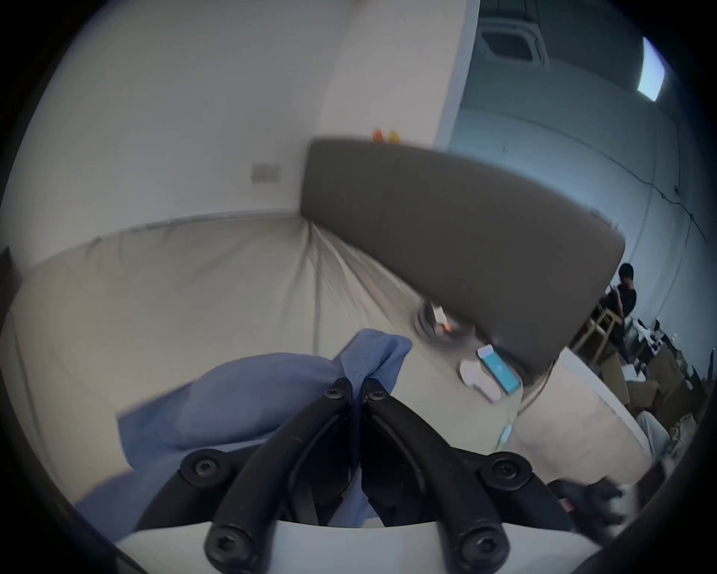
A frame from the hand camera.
<question>depth from camera for the spot at pixel x=214, y=203
No need to be exact.</question>
<answer>roughly 0.92 m</answer>
<question>Find the difference in distance from the camera, the spot at pixel x=262, y=244 versus the spot at pixel x=394, y=419. No need to be exact.</question>
<answer>roughly 0.71 m</answer>
<question>Using depth, how far is the spot at pixel x=513, y=143 from the spot at pixel x=291, y=152? No need to be exact.</question>
<answer>roughly 3.78 m</answer>
<question>Now determine: the spot at pixel x=383, y=210 or the spot at pixel x=513, y=143, which is farther from the camera?</question>
<answer>the spot at pixel x=513, y=143</answer>
<question>Can you tell me which is farther away, the spot at pixel x=291, y=152 or the spot at pixel x=403, y=111?</question>
<answer>the spot at pixel x=291, y=152</answer>
<question>If I drew a straight line from the spot at pixel x=403, y=111 to the spot at pixel x=262, y=244, how long would it be? No need to be exact.</question>
<answer>roughly 0.77 m</answer>
<question>Distance between the spot at pixel x=214, y=203 and the spot at pixel x=383, y=210 please
No need to be exact.</question>
<answer>roughly 0.91 m</answer>
